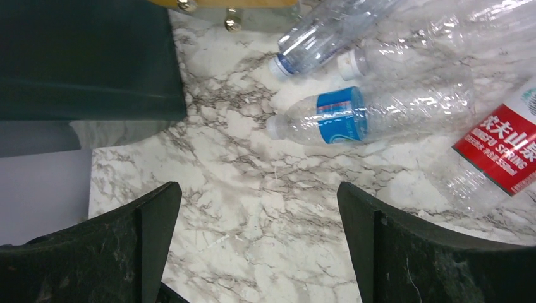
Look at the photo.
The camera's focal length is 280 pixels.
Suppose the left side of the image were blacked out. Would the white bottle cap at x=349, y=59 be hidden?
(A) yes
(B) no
B

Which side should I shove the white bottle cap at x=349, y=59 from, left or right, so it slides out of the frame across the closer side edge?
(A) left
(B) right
A

